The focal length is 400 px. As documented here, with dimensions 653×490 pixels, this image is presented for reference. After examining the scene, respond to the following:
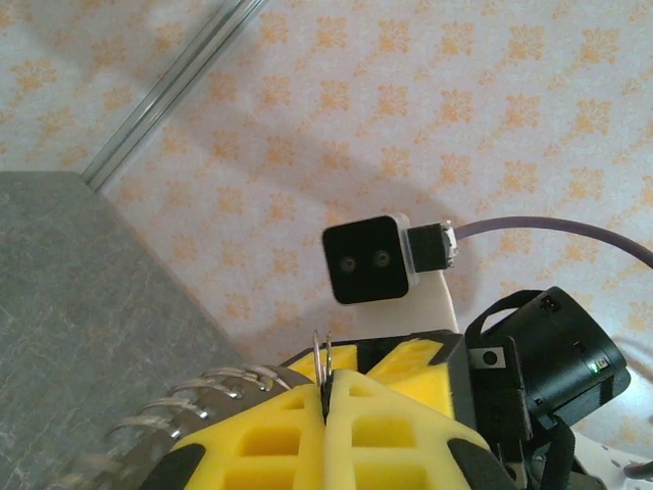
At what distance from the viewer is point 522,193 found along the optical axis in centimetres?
60.6

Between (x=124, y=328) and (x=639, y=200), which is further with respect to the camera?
(x=639, y=200)

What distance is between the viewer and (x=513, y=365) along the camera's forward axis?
0.177 metres

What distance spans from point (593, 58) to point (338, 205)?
1.369 feet

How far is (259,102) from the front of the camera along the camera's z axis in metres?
0.654

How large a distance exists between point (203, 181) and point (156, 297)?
21.2 cm

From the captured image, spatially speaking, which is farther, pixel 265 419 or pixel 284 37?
pixel 284 37

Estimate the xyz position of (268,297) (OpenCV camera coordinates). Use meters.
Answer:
(-0.093, 0.091, 0.711)

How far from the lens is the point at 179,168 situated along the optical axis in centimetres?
69.9

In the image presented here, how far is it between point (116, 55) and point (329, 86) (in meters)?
0.304

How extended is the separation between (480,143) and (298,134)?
283 millimetres

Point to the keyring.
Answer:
[322,359]

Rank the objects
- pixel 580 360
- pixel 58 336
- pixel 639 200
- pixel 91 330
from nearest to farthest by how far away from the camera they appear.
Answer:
pixel 580 360 → pixel 58 336 → pixel 91 330 → pixel 639 200

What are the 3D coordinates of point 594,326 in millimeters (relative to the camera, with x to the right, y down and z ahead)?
(147, 43, 215)

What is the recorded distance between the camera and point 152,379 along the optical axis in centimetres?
50.7

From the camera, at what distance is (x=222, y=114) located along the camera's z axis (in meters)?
0.668

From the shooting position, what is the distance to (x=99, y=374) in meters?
0.454

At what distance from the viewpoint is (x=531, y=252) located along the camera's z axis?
0.618m
